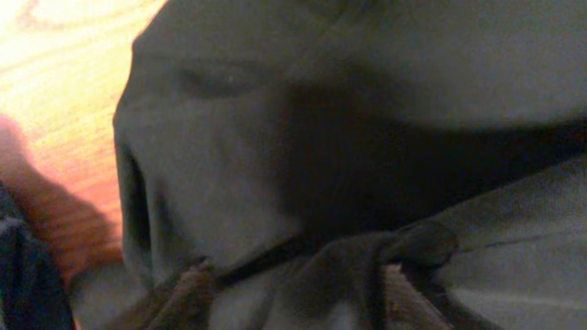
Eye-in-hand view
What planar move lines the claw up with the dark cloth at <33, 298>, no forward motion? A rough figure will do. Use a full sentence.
Lining up the fingers on the dark cloth at <33, 298> means moving them 179 millimeters left and 98 millimeters down.

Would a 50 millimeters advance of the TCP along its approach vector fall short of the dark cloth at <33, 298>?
Yes

